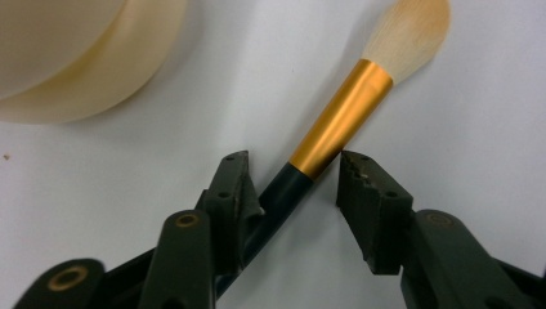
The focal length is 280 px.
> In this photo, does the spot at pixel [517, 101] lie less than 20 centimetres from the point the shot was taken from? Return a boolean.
True
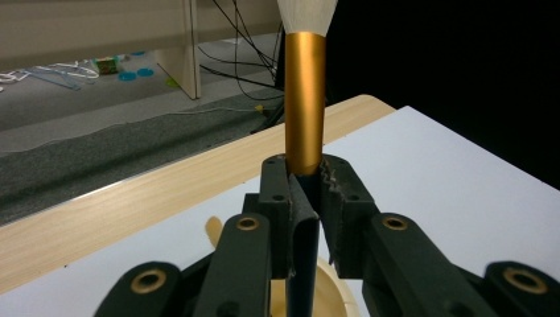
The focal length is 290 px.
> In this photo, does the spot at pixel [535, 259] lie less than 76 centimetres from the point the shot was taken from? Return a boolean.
True
